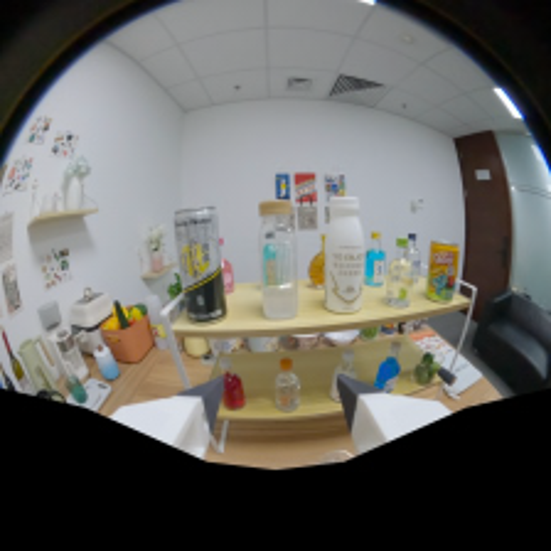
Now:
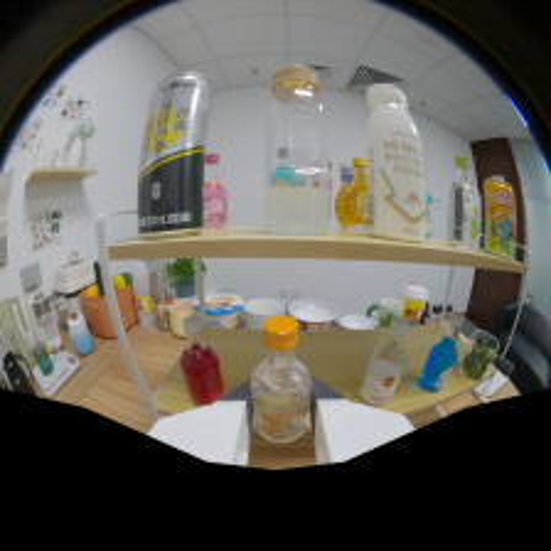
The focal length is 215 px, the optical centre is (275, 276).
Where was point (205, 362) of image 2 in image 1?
[234, 383]
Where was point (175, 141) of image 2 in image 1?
[206, 270]
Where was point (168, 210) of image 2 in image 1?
[208, 310]
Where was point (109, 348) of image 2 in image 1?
[134, 371]
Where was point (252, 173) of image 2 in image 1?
[240, 190]
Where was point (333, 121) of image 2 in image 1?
[315, 133]
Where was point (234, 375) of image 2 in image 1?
[249, 386]
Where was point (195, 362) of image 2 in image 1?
[228, 384]
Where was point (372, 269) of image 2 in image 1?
hidden
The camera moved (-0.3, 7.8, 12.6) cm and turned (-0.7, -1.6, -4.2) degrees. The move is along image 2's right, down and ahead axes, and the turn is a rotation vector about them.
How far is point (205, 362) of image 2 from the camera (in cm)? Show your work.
In image 1: (234, 383)
Lens distortion: too large to triangulate
Depth by eye ~ 17.4 cm
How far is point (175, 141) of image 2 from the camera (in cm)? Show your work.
In image 1: (206, 270)
Lens distortion: too large to triangulate
Depth by eye ~ 11.5 cm
